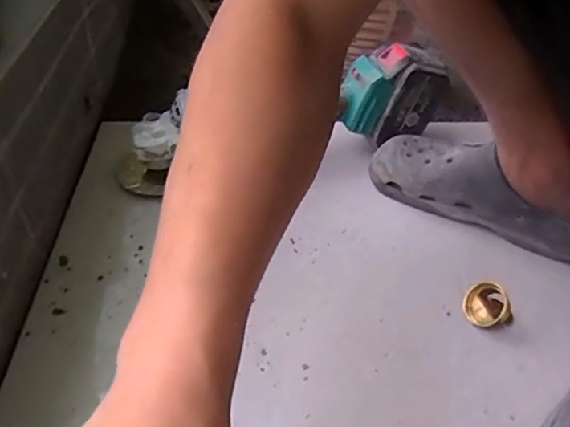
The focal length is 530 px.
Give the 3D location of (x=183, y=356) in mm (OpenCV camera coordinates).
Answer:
(-40, 57, 210)

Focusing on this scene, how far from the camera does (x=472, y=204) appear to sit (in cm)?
56.0

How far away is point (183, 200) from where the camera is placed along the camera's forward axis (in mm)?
259

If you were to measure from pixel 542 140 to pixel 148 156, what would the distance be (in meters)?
0.397

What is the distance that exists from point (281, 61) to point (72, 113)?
0.419m

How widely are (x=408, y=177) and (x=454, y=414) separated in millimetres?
260

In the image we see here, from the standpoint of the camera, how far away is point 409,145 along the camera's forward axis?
0.608 metres

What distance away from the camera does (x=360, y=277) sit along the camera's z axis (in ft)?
1.710

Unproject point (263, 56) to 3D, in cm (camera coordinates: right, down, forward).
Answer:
(-1.1, -8.2, 27.6)

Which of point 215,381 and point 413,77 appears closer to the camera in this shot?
point 215,381

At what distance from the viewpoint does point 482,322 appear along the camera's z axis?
18.67 inches

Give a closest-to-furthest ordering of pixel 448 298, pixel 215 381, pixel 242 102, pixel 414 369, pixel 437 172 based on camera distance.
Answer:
pixel 215 381
pixel 242 102
pixel 414 369
pixel 448 298
pixel 437 172

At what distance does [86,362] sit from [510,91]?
0.424 m

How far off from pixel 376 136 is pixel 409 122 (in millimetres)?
43

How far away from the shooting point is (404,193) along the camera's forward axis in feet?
1.967

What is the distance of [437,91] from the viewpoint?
0.631 meters

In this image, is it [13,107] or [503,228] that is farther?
[503,228]

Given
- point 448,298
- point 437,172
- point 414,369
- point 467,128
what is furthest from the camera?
point 467,128

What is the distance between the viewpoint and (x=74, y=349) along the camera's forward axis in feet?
1.484

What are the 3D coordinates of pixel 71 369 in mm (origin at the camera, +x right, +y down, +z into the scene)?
(-177, 130, 440)

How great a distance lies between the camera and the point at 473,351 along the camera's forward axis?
0.465 m

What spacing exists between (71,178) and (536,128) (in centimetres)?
49.7

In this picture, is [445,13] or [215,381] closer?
[215,381]
